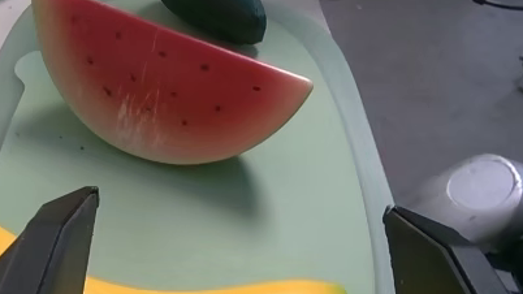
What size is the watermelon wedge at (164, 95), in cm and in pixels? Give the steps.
True size: about 11.6 cm
Endpoints: (41, 49), (270, 135)
Size in the image = sqrt((270 - 41)^2 + (135 - 49)^2) = 245 px
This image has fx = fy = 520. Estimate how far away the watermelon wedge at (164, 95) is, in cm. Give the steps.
Distance from the camera = focal length * true size / size in the image = 520 * 11.6 / 245 = 24.6 cm
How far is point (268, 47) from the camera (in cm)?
35.3
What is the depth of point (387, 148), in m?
1.50
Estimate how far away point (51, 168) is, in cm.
25.5
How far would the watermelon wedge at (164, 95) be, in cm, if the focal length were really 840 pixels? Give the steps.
Distance from the camera = focal length * true size / size in the image = 840 * 11.6 / 245 = 39.8 cm
